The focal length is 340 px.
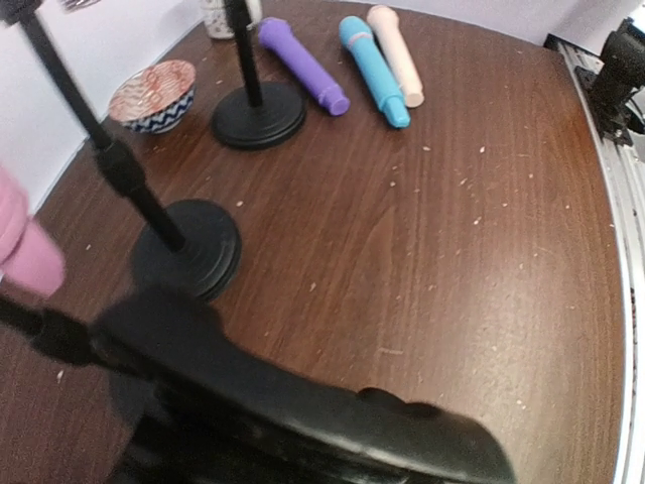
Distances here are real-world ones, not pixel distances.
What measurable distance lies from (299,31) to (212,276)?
0.44m

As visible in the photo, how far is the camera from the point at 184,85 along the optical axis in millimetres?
374

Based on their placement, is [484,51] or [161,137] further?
[484,51]

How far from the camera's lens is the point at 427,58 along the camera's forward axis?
1.441 ft

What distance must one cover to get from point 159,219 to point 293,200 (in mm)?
130

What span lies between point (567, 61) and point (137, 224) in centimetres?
75.5

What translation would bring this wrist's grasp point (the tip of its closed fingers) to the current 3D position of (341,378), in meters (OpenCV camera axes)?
(0.006, 0.043, 0.154)

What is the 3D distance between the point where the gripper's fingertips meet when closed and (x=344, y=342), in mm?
168

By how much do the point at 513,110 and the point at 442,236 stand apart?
244mm

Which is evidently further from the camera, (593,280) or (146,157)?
(146,157)

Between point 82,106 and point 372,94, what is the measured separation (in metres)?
0.32

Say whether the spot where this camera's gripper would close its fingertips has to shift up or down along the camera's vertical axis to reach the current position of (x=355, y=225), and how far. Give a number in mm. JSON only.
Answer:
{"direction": "up", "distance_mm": 77}

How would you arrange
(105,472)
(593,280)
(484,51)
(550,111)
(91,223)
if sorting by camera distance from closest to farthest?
(105,472) → (593,280) → (91,223) → (550,111) → (484,51)

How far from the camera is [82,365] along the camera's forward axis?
141mm

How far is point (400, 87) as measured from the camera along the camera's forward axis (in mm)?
370

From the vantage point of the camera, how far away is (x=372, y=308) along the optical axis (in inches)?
10.71

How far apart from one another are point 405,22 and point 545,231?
44.1cm

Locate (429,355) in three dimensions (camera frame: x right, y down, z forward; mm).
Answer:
(78, 82, 253)

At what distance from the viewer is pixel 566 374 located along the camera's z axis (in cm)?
23.7

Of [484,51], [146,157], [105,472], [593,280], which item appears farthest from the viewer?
[484,51]

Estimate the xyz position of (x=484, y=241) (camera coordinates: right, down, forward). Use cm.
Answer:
(14.3, -1.0, 29.8)

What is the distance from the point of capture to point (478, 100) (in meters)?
0.39

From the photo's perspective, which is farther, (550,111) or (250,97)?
(550,111)

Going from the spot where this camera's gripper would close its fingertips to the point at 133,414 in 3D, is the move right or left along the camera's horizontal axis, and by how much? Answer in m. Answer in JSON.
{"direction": "left", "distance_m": 0.157}

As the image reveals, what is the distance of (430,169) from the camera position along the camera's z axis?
337mm

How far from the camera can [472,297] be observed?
10.77 inches

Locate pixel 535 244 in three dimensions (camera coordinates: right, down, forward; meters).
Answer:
(0.202, -0.008, 0.296)
